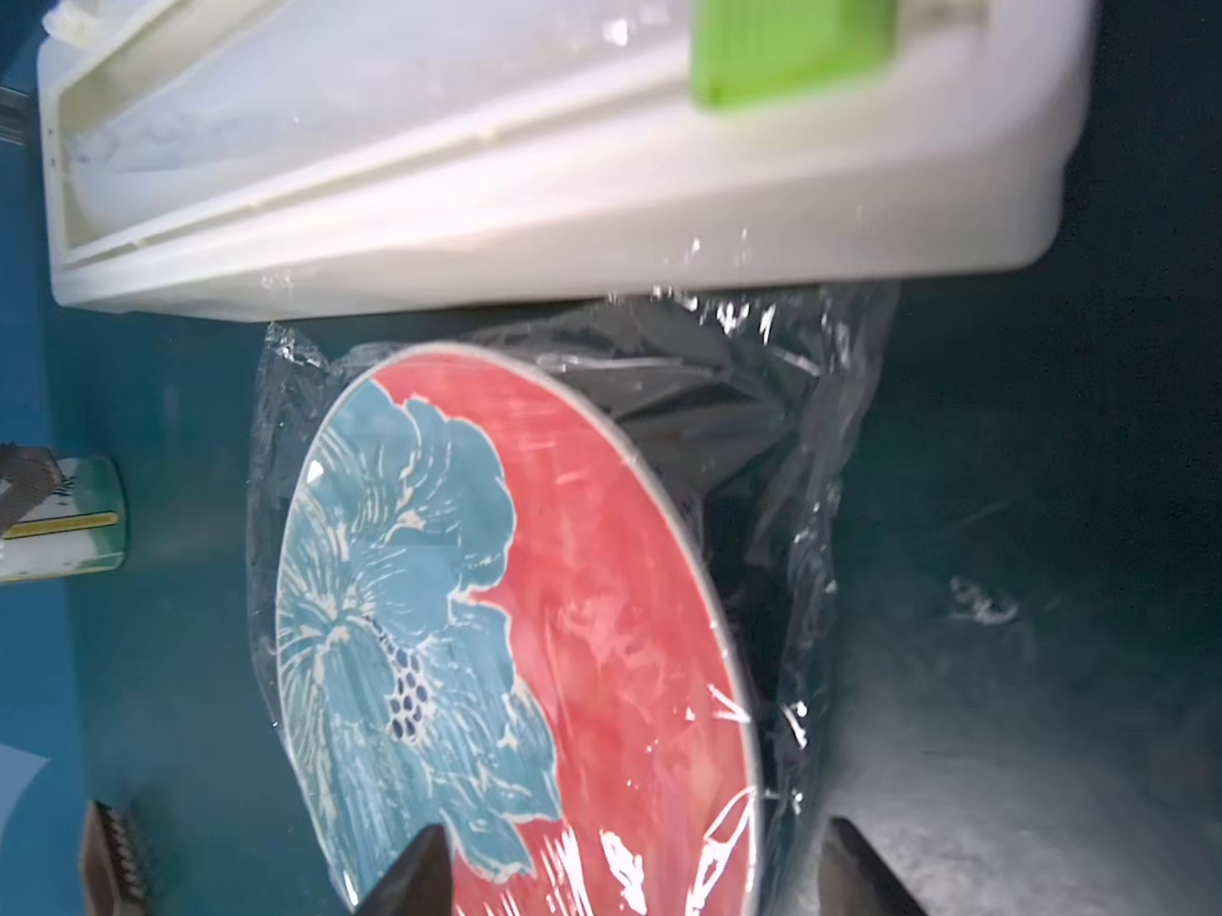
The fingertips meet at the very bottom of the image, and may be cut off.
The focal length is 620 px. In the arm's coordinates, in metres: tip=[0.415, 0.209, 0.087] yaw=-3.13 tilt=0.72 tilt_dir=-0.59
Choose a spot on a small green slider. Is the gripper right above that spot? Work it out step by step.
Small green slider: pixel (770, 48)
Going straight down, the gripper lands at: (752, 766)
Offset right in the picture: about 0.022 m
Offset up in the picture: about 0.104 m
Picture right, in the arm's axes = (cos(yaw), sin(yaw)) = (cos(-3.13), sin(-3.13)) = (-1.000, -0.012)
Picture up, in the arm's axes = (-sin(yaw), cos(yaw)) = (0.012, -1.000)
Move = offset right * picture right + offset up * picture up = 0.022 * (-1.000, -0.012) + 0.104 * (0.012, -1.000) = (-0.021, -0.104) m
Target = tip + move = (0.415, 0.209) + (-0.021, -0.104) = (0.394, 0.105) m
Distance to move = sqrt((-0.021)^2 + (-0.104)^2) = 0.106 m
Lined up (within 0.02 m)? 0.106 >= 0.02, so no
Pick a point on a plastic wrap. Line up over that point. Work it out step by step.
Plastic wrap: pixel (543, 613)
Going straight down, the gripper lands at: (752, 766)
Offset right in the picture: about -0.067 m
Offset up in the picture: about 0.022 m
Picture right, in the arm's axes = (cos(yaw), sin(yaw)) = (cos(-3.13), sin(-3.13)) = (-1.000, -0.012)
Picture up, in the arm's axes = (-sin(yaw), cos(yaw)) = (0.012, -1.000)
Move = offset right * picture right + offset up * picture up = -0.067 * (-1.000, -0.012) + 0.022 * (0.012, -1.000) = (0.067, -0.021) m
Target = tip + move = (0.415, 0.209) + (0.067, -0.021) = (0.482, 0.188) m
Distance to move = sqrt(0.067^2 + (-0.021)^2) = 0.070 m
Lined up already (within 0.02 m)? 0.070 >= 0.02, so no
